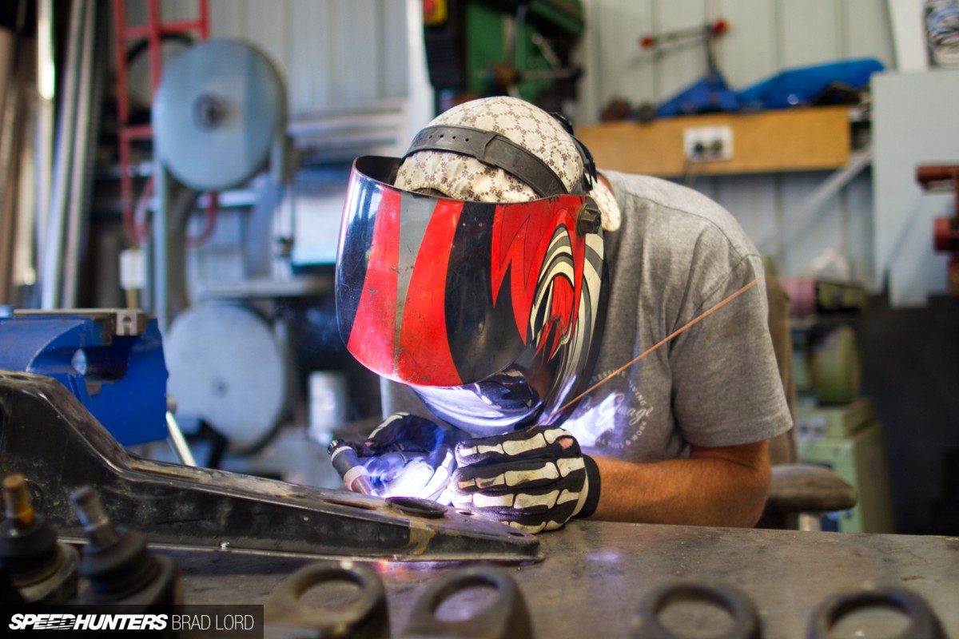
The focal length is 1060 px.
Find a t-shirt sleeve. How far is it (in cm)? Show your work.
Position in the image: (727, 355)
Edge pixels: (719, 241), (730, 445)
Span in the image = √((730 - 719)² + (445 - 241)²) = 204 px
Physical span ≈ 23.3 cm
Depth = focal length × physical span / span in the image = 1060 × 23.3 / 204 = 121.1 cm
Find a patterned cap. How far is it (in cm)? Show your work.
Position in the image: (490, 176)
Edge pixels: (407, 157), (605, 186)
Span in the image = √((605 - 407)² + (186 - 157)²) = 200 px
Physical span ≈ 20.5 cm
Depth = focal length × physical span / span in the image = 1060 × 20.5 / 200 = 108.7 cm
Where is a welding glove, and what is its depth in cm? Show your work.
Position in the image: (526, 478)
Edge pixels: (455, 474), (598, 484)
Span in the image = √((598 - 455)² + (484 - 474)²) = 143 px
Physical span ≈ 13.7 cm
Depth = focal length × physical span / span in the image = 1060 × 13.7 / 143 = 101.6 cm
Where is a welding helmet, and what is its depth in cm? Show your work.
Position in the image: (479, 264)
Edge pixels: (474, 434), (483, 101)
Span in the image = √((483 - 474)² + (434 - 101)²) = 333 px
Physical span ≈ 32.7 cm
Depth = focal length × physical span / span in the image = 1060 × 32.7 / 333 = 104.1 cm
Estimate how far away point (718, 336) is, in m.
1.211
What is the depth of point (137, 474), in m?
0.900
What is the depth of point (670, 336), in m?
1.215
